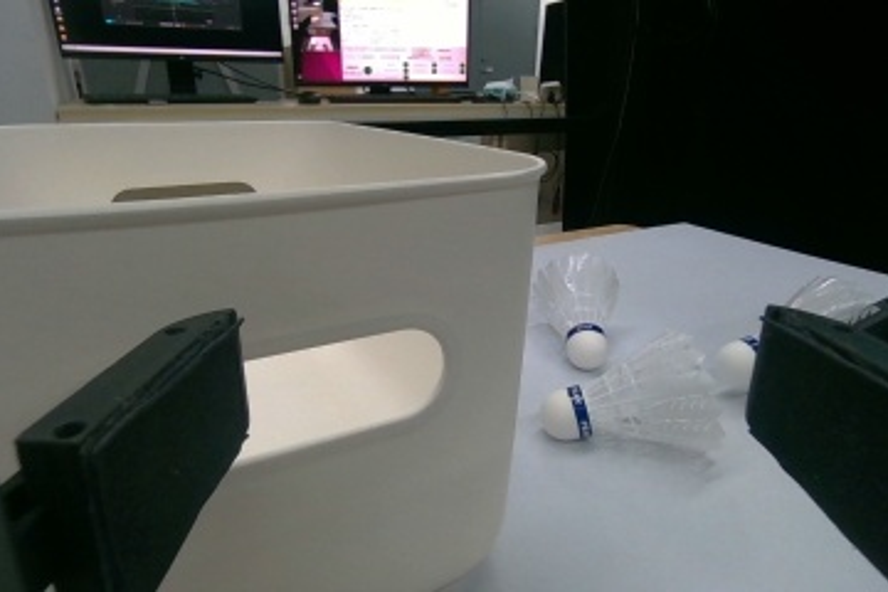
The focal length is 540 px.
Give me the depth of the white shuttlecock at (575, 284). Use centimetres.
~37 cm.
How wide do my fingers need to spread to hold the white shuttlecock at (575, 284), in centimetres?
~5 cm.
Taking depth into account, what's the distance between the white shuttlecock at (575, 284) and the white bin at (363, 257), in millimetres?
~266 mm.
